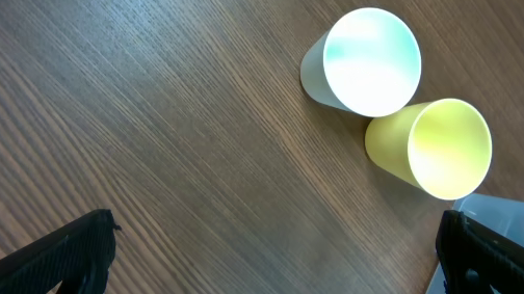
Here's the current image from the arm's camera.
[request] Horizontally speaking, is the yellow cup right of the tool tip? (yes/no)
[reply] yes
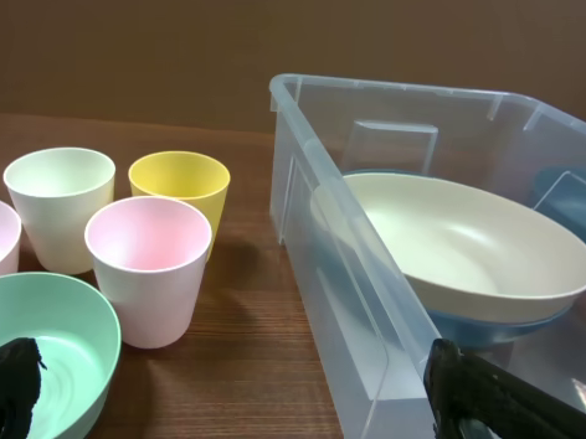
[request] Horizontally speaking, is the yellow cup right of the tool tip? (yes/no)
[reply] no
